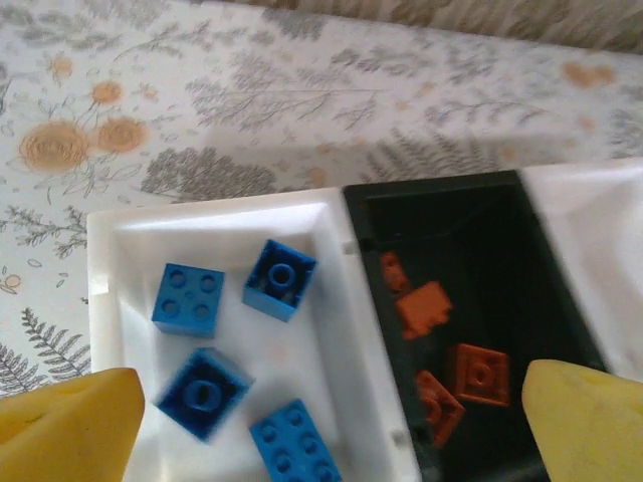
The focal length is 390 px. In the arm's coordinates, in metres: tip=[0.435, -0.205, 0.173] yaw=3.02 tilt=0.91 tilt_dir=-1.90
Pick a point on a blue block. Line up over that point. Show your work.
Blue block: pixel (186, 306)
Going straight down, the gripper lands at: (266, 405)
Error right in the image ≈ -0.048 m
Error up in the image ≈ 0.047 m
Image right, in the arm's axes = (cos(yaw), sin(yaw)) = (cos(3.02), sin(3.02)) = (-0.993, 0.121)
Image up, in the arm's axes = (-sin(yaw), cos(yaw)) = (-0.121, -0.993)
Move = error right * image right + error up * image up = -0.048 * (-0.993, 0.121) + 0.047 * (-0.121, -0.993) = (0.042, -0.052) m
Goal = tip + move = (0.435, -0.205) + (0.042, -0.052) = (0.477, -0.257) m
Length of the move = sqrt(0.042^2 + (-0.052)^2) = 0.067 m
Already lined up (within 0.02 m)? 0.067 >= 0.02, so no
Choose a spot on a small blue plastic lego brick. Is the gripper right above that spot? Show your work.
Small blue plastic lego brick: pixel (293, 451)
Going straight down, the gripper lands at: (266, 405)
Error right in the image ≈ 0.014 m
Error up in the image ≈ -0.022 m
Image right, in the arm's axes = (cos(yaw), sin(yaw)) = (cos(3.02), sin(3.02)) = (-0.993, 0.121)
Image up, in the arm's axes = (-sin(yaw), cos(yaw)) = (-0.121, -0.993)
Move = error right * image right + error up * image up = 0.014 * (-0.993, 0.121) + (-0.022) * (-0.121, -0.993) = (-0.011, 0.024) m
Goal = tip + move = (0.435, -0.205) + (-0.011, 0.024) = (0.424, -0.181) m
Length of the move = sqrt((-0.011)^2 + 0.024^2) = 0.026 m
Lined up (within 0.02 m)? 0.026 >= 0.02, so no
